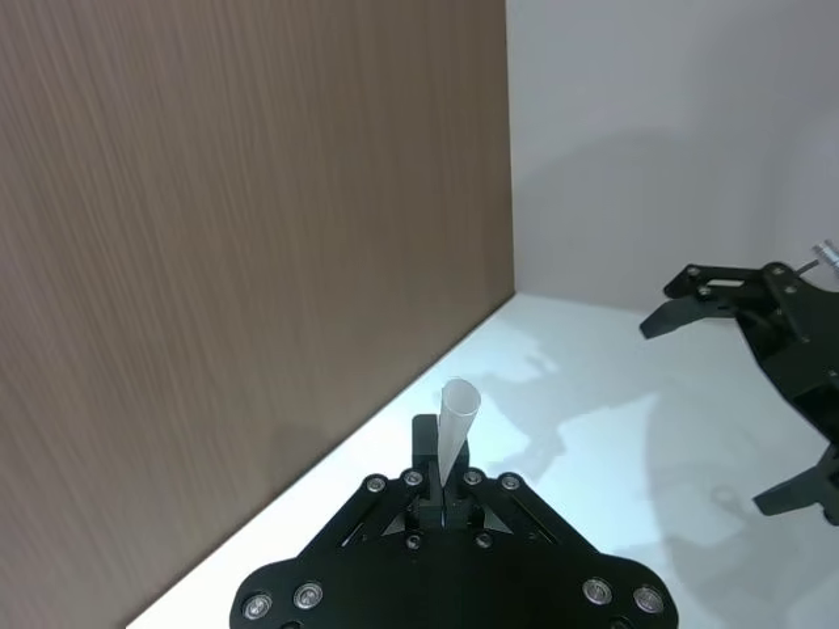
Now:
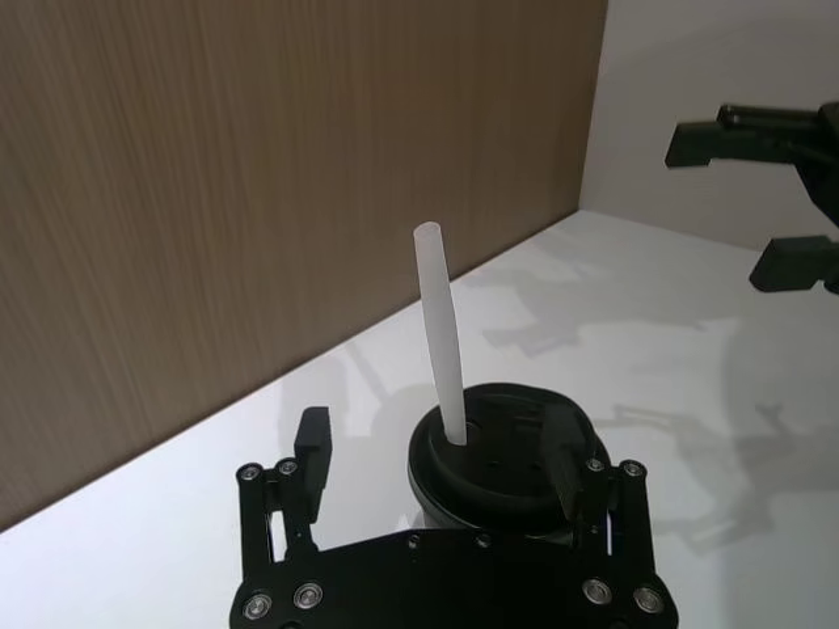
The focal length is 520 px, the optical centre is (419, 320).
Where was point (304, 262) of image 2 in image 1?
[269, 408]
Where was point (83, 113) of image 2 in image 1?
[71, 345]
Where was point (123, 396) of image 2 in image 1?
[120, 564]
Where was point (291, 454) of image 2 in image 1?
hidden
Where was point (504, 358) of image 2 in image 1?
hidden
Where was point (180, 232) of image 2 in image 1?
[158, 414]
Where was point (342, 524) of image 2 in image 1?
out of view
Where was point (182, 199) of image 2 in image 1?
[158, 388]
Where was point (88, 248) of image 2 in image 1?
[82, 448]
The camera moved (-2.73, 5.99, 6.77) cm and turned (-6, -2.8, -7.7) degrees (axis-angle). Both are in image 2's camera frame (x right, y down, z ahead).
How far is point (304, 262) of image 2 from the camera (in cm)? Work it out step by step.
Same point in image 1: (269, 408)
Lens distortion: small
With the camera's turn undone = (269, 408) rotated by (6, 2.8, 7.7) degrees = (291, 334)
Parallax in y = 334 − 262 = 72 px
Pixels from centre = 334 − 320 = 14 px
Depth = (focal length × move down − pixels from centre × move ahead) ÷ parallax = (520 × 5.99 − 14 × 6.77) ÷ 72 = (3114.8 − 94.78) ÷ 72 = 3020.02 ÷ 72 = 41.9 cm
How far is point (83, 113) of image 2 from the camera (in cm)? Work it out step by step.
Same point in image 1: (71, 345)
Lens distortion: small
With the camera's turn undone = (71, 345) rotated by (6, 2.8, 7.7) degrees = (108, 247)
Parallax in y = 247 − 113 = 134 px
Pixels from centre = 247 − 320 = -73 px
Depth = (focal length × move down − pixels from centre × move ahead) ÷ parallax = (520 × 5.99 − (-73) × 6.77) ÷ 134 = (3114.8 − (-494.21)) ÷ 134 = 3609.01 ÷ 134 = 26.9 cm
